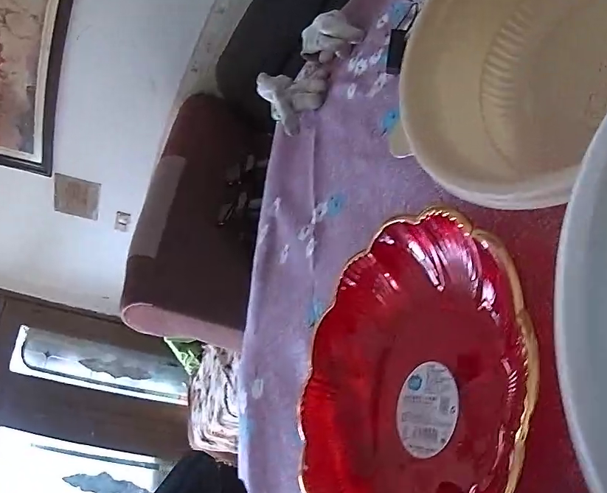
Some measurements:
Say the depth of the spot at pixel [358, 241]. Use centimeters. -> Approximately 29.4cm.
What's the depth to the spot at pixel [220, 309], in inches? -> Approximately 54.8in.
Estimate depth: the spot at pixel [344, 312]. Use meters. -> Approximately 0.243m.
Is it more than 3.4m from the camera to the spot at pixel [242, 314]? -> No.
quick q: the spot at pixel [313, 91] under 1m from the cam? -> Yes.
